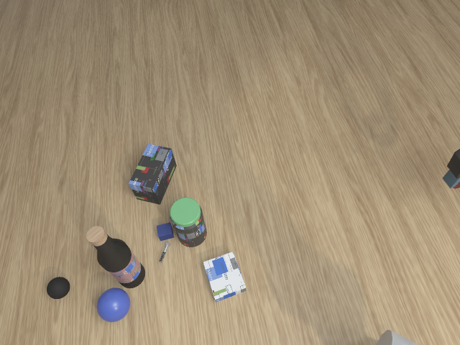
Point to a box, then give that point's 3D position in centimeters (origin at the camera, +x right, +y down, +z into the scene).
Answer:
[153, 174], at (-18.3, 0.4, 85.0)

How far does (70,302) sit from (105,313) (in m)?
0.124

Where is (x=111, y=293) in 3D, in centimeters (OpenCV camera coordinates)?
(-24.0, 24.4, 71.6)

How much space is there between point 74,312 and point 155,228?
0.244 meters

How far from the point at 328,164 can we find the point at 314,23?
61.0 cm

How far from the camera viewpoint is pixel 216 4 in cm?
135.4

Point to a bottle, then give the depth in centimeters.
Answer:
(116, 258), 65.9 centimeters

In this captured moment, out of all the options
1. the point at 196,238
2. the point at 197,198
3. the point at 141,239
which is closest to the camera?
the point at 196,238

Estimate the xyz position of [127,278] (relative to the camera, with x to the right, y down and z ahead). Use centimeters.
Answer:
(-21.0, 21.8, 73.0)

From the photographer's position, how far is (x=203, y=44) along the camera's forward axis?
1.228 m

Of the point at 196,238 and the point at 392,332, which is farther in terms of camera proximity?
the point at 196,238

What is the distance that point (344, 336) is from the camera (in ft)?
2.342

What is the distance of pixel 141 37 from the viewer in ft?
4.151

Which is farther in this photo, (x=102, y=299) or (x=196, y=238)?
(x=196, y=238)

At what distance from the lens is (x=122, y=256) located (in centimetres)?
66.9

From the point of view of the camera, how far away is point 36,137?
1031 millimetres

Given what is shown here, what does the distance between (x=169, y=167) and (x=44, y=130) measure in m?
0.431

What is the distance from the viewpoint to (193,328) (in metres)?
0.734

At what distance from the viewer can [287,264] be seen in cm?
79.9
